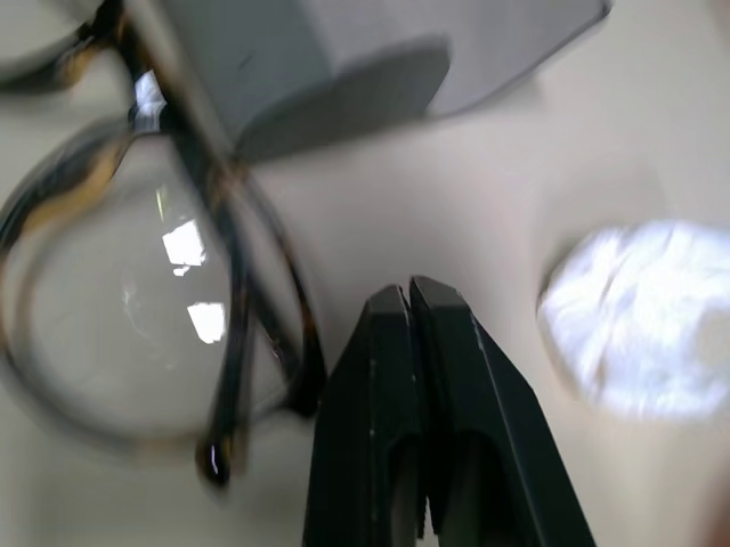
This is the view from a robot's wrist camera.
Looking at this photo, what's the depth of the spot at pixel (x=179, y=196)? The camera sees the spot at pixel (x=179, y=196) at a depth of 0.101 m.
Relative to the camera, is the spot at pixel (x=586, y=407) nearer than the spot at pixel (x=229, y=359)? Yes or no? No
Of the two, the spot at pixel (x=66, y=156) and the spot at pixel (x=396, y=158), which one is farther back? As for the spot at pixel (x=66, y=156) and the spot at pixel (x=396, y=158), the farther away is the spot at pixel (x=396, y=158).
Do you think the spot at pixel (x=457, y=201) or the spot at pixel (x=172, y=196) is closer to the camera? Of the spot at pixel (x=457, y=201) and the spot at pixel (x=172, y=196), the shallower in depth is the spot at pixel (x=172, y=196).
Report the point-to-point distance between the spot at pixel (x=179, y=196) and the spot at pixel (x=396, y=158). The segment joining the spot at pixel (x=179, y=196) and the spot at pixel (x=396, y=158) has a length of 0.061 m.
